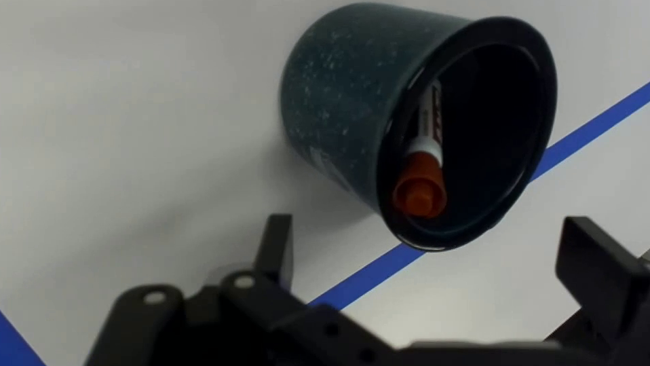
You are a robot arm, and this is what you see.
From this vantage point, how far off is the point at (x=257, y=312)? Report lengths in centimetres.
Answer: about 10.4 cm
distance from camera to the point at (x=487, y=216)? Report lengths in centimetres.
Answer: about 22.5 cm
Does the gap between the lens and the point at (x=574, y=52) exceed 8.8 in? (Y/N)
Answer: Y
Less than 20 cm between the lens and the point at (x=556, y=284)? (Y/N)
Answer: N
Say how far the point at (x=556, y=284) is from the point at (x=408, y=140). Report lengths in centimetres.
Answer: about 36.9 cm
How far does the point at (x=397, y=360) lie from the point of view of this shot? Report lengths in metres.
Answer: about 0.084 m
